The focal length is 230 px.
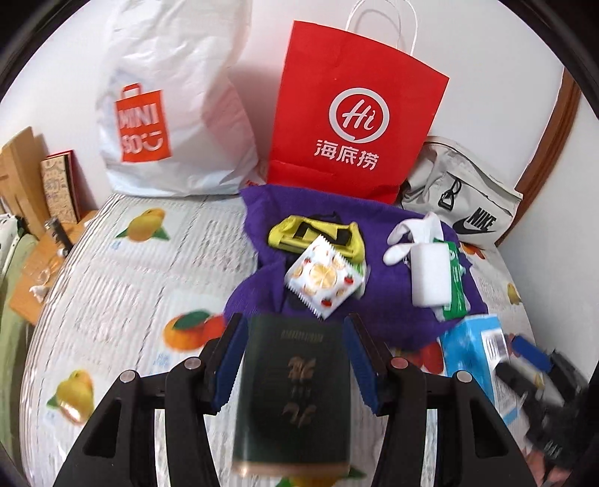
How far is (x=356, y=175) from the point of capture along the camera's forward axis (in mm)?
337

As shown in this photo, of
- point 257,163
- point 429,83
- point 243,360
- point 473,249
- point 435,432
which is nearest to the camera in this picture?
point 243,360

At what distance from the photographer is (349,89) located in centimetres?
23.4

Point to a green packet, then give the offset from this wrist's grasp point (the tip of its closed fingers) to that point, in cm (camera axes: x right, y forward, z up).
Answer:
[455,285], offset (23.8, 15.1, -0.2)

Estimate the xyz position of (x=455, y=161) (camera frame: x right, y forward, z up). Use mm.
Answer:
(285, 309, 176)

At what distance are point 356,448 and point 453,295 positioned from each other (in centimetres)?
24.1

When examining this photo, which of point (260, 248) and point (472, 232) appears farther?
point (472, 232)

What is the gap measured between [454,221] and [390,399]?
430 millimetres

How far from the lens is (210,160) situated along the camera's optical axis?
0.26 metres

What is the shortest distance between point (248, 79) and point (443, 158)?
0.37 metres

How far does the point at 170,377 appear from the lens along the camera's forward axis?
0.213ft

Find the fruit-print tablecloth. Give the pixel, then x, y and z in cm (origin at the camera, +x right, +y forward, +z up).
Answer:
(124, 285), at (-19.6, 20.9, -2.9)

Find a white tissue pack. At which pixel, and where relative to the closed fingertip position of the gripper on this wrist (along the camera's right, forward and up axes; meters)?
[431, 277], offset (0.169, 0.121, 0.013)

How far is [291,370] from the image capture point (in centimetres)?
14.3

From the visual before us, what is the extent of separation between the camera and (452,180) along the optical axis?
331 mm

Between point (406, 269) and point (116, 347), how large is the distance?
37.7 cm

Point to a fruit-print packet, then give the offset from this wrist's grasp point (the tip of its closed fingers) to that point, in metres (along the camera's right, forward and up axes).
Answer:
(324, 279), offset (0.029, 0.101, 0.015)

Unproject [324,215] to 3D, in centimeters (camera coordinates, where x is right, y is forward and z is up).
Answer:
(4.1, 32.0, 6.4)

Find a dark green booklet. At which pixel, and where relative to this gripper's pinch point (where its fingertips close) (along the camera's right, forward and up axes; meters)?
(296,393), offset (0.001, 0.003, -0.053)

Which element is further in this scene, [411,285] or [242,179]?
[242,179]

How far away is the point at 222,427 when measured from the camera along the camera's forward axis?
153 mm

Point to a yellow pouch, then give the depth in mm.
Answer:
[318, 236], 237 mm

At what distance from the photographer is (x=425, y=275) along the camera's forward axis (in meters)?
0.25
